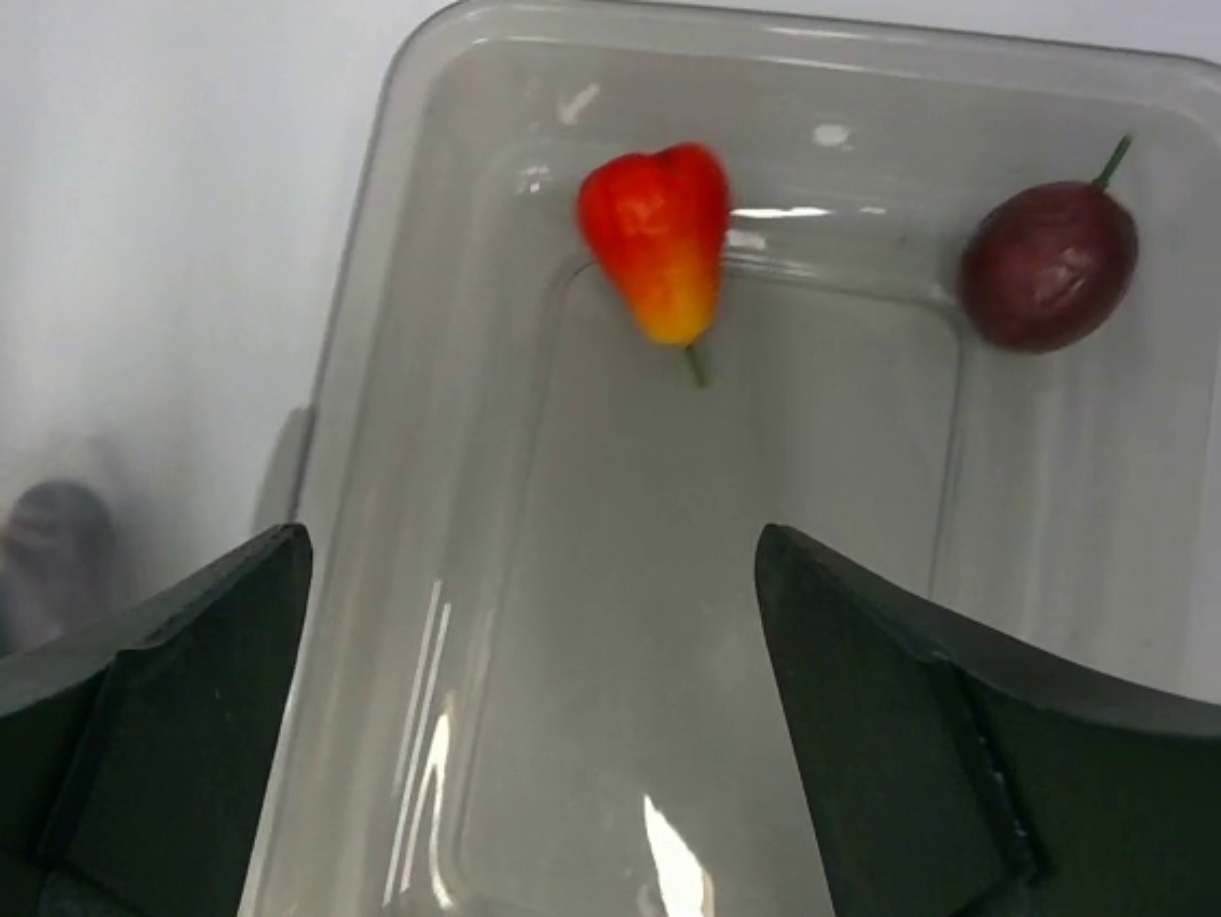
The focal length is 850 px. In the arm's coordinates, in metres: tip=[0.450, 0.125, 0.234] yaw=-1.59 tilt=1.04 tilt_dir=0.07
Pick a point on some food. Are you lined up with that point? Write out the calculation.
Food: pixel (1051, 255)
Where the gripper would land, going straight down: (612, 562)
Gap right in the image ~ 0.165 m
Gap up in the image ~ 0.106 m
Image right, in the arm's axes = (cos(yaw), sin(yaw)) = (cos(-1.59), sin(-1.59)) = (-0.019, -1.000)
Image up, in the arm's axes = (-sin(yaw), cos(yaw)) = (1.000, -0.019)
Move = gap right * image right + gap up * image up = 0.165 * (-0.019, -1.000) + 0.106 * (1.000, -0.019) = (0.103, -0.167) m
Goal = tip + move = (0.450, 0.125) + (0.103, -0.167) = (0.553, -0.042) m
Distance to move = sqrt(0.103**2 + (-0.167)**2) = 0.196 m
Lined up (within 0.02 m)? 0.196 >= 0.02, so no
